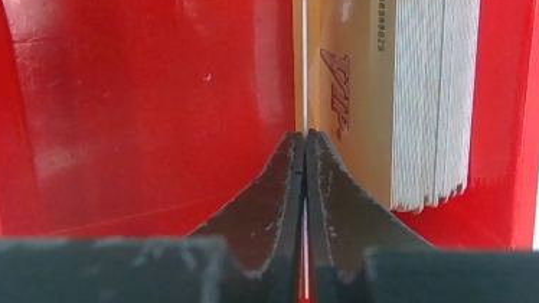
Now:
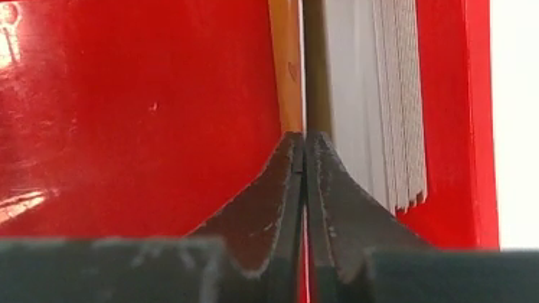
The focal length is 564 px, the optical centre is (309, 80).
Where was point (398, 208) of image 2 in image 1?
[438, 198]
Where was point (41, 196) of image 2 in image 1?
[91, 154]
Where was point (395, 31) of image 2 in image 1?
[459, 27]
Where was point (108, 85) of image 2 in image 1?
[167, 52]
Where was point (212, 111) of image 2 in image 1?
[261, 88]
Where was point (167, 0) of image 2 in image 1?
out of view
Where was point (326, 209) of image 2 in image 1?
on the gripper
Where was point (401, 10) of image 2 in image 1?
[467, 9]
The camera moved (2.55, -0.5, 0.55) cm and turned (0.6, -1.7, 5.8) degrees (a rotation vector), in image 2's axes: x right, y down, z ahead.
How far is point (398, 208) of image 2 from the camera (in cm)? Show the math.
In image 1: (438, 198)
Lens distortion: small
Without the rotation = (438, 198) rotated by (-0.6, 1.7, -5.8) degrees = (468, 190)
Parallax in x = 468 - 398 = 70 px
Pixels from centre = 468 - 309 = 159 px
Depth = (focal length × move right - pixels from centre × move ahead) / parallax = (564 × 2.55 - 159 × 0.55) / 70 = (1438.2 - 87.45) / 70 = 1350.75 / 70 = 19.3 cm
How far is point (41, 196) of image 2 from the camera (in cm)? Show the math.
In image 1: (91, 154)
Lens distortion: small
Without the rotation = (91, 154) rotated by (-0.6, 1.7, -5.8) degrees = (118, 180)
Parallax in x = 118 - 41 = 77 px
Pixels from centre = 118 - 309 = -191 px
Depth = (focal length × move right - pixels from centre × move ahead) / parallax = (564 × 2.55 - (-191) × 0.55) / 77 = (1438.2 - (-105.05)) / 77 = 1543.25 / 77 = 20.0 cm
